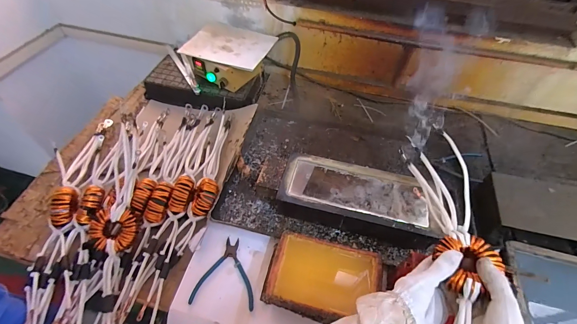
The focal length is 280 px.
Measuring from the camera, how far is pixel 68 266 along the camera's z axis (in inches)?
21.72

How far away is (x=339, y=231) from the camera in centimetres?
63.5

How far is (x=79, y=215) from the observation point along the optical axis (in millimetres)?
603

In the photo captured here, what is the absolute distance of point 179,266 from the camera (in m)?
0.59

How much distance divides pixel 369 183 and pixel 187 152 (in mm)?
453

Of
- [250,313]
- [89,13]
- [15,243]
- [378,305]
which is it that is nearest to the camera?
[378,305]

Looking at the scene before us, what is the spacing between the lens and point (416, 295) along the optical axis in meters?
0.39

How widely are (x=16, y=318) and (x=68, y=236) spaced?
15.5 centimetres

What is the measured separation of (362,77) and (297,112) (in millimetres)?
279

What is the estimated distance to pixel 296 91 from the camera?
95.1 cm

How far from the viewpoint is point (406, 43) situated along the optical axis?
840 mm

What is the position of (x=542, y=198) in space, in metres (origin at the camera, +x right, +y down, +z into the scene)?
(0.585, 0.083, 0.641)

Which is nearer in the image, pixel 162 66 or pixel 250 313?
pixel 250 313

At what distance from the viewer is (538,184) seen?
0.66m

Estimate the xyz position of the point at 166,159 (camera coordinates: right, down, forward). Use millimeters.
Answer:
(-304, -5, 690)

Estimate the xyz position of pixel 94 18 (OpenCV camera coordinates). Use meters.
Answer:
(-0.706, -0.524, 1.012)

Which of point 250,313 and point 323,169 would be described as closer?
point 250,313

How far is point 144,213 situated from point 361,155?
561 millimetres

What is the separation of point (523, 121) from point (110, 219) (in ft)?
3.88

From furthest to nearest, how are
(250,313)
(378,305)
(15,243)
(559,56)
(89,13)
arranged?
(89,13) > (559,56) > (15,243) > (250,313) > (378,305)

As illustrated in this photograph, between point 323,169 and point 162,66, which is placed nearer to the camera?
point 323,169

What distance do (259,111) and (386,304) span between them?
0.65m

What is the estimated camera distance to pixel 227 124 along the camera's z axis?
793 millimetres
